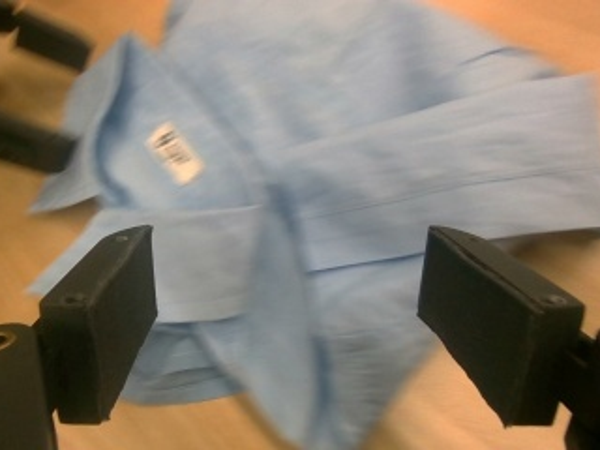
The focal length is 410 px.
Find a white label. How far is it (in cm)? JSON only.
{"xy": [171, 149], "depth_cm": 20.2}
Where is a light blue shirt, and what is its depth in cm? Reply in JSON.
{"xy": [479, 149], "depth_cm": 17.1}
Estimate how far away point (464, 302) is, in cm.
8.2
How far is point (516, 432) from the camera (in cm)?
13.4
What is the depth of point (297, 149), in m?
0.187
